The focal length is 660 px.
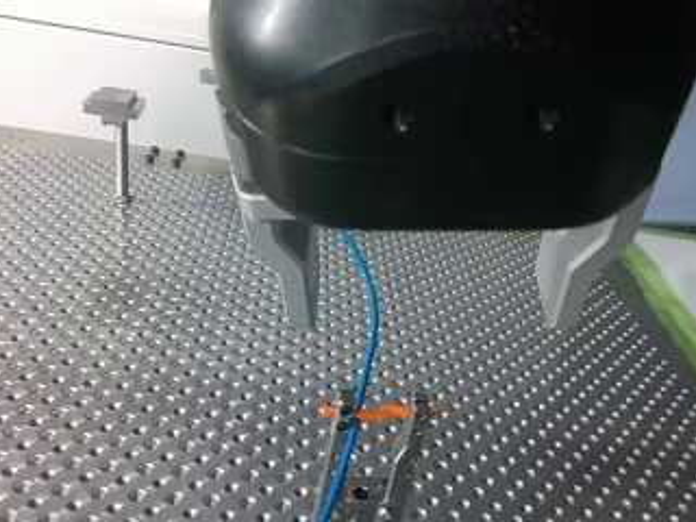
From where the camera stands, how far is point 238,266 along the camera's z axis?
0.611m

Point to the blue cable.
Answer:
(375, 318)

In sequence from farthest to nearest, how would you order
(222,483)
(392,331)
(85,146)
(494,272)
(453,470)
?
(85,146) > (494,272) > (392,331) > (453,470) > (222,483)

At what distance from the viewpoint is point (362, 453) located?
422mm

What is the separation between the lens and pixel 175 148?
0.860 m

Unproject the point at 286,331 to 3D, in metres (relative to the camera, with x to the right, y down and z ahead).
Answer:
(-0.049, 0.057, 0.529)

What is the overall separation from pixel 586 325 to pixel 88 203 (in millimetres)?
500

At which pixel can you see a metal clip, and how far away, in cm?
(401, 464), 22.3 cm

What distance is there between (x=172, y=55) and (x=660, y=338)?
63.5 centimetres

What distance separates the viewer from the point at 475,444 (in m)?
0.446

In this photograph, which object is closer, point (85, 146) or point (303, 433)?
point (303, 433)

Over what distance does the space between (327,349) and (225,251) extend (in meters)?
0.172

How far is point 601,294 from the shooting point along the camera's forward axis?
0.678 m

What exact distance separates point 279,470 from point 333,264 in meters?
0.275

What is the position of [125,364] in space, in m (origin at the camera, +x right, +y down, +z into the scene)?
(-0.154, 0.072, 0.466)

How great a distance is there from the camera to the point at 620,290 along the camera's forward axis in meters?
0.693

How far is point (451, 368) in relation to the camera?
0.519 metres

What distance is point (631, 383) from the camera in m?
0.540
